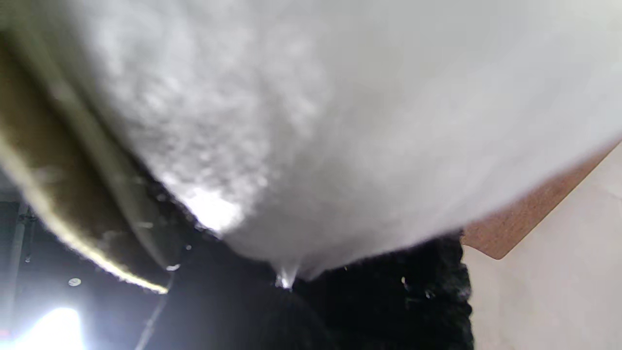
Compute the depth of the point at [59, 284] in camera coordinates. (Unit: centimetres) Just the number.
246.5
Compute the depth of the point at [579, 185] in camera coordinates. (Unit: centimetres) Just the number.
35.1
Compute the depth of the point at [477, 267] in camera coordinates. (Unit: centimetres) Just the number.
41.5
